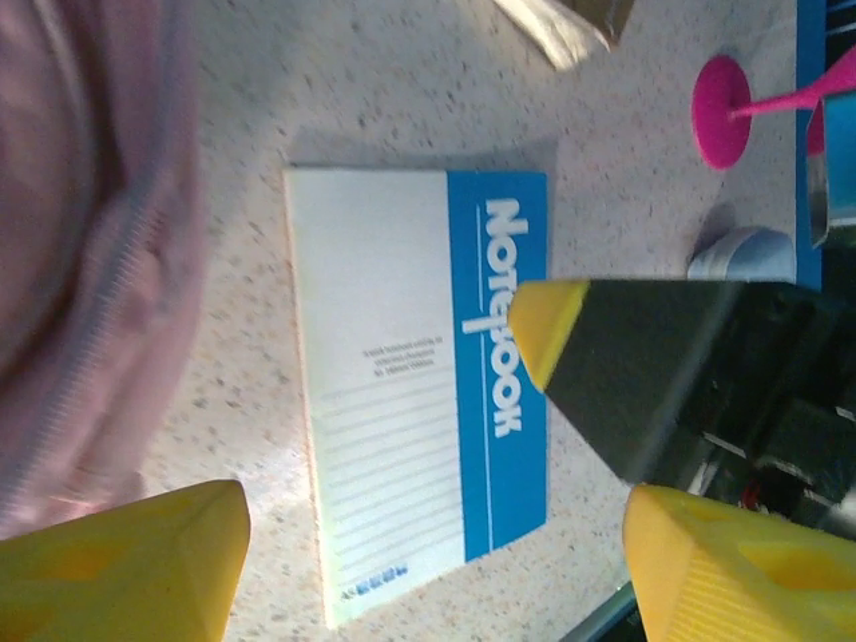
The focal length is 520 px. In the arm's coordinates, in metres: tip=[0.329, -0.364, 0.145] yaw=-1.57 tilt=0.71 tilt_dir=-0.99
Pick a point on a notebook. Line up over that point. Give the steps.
Notebook: pixel (389, 389)
Spot straight below the gripper: (237, 379)
Gap right in the image ≈ 0.066 m
Gap up in the image ≈ -0.013 m
Image right, in the arm's axes = (cos(yaw), sin(yaw)) = (cos(-1.57), sin(-1.57)) = (0.001, -1.000)
Image up, in the arm's axes = (-sin(yaw), cos(yaw)) = (1.000, 0.001)
Move = gap right · image right + gap up · image up = 0.066 · (0.001, -1.000) + (-0.013) · (1.000, 0.001) = (-0.013, -0.066) m
New position = tip + move = (0.329, -0.364) + (-0.013, -0.066) = (0.316, -0.430) m
Distance to move = √((-0.013)² + (-0.066)²) = 0.067 m
Lined up to begin with (within 0.02 m)? 0.067 ≥ 0.02, so no
